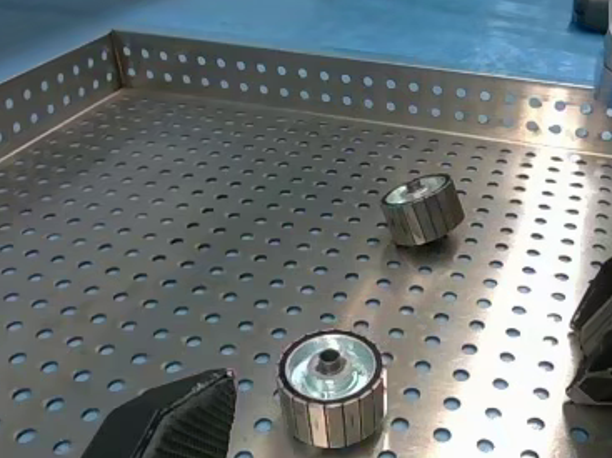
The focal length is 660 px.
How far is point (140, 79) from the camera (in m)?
0.443
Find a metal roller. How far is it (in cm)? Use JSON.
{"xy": [332, 378], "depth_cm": 20.8}
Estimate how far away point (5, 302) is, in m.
0.271
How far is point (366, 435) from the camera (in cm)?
21.2
